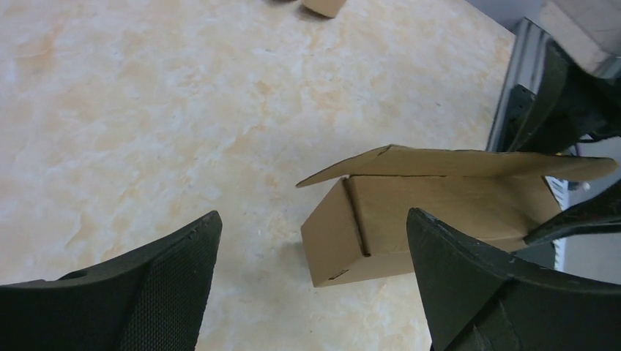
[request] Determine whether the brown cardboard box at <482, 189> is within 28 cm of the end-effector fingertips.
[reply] Yes.
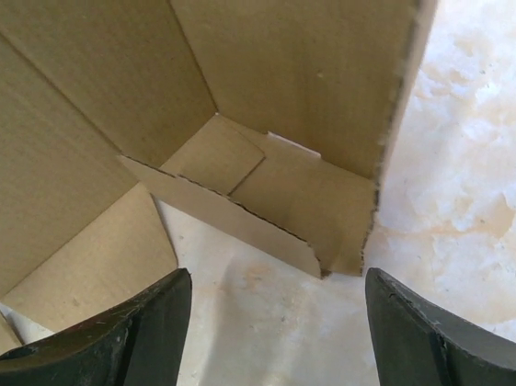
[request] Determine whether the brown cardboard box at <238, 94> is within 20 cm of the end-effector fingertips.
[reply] Yes.
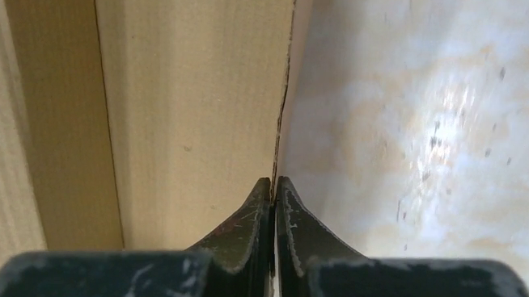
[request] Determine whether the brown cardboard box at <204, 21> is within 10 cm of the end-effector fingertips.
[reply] Yes.
